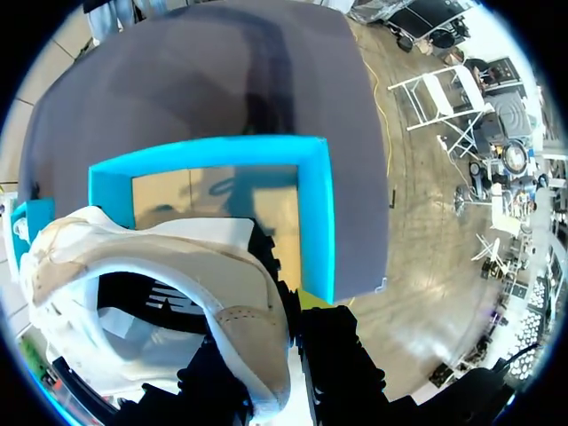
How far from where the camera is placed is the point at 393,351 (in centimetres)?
160.3

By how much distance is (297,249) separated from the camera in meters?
0.382

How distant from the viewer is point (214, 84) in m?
0.319

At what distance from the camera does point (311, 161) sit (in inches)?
11.30

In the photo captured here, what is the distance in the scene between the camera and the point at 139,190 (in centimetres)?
31.0

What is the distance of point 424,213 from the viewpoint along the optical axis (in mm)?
1431

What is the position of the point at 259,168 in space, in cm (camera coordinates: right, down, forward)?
(-4.4, -9.6, 35.5)

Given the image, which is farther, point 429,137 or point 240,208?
point 429,137

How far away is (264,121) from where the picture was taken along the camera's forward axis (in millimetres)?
349

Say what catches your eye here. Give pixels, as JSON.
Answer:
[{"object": "shoe", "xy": [161, 257]}]

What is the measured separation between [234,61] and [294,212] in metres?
0.387

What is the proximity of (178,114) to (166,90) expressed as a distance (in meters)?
0.089

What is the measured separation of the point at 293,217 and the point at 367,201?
18.5cm

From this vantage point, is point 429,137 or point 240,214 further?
point 429,137

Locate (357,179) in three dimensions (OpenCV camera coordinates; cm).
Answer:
(17.0, -8.5, 39.7)

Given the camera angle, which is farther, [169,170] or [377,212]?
[377,212]

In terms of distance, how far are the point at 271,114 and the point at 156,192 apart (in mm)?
286

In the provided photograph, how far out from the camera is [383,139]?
1.274m
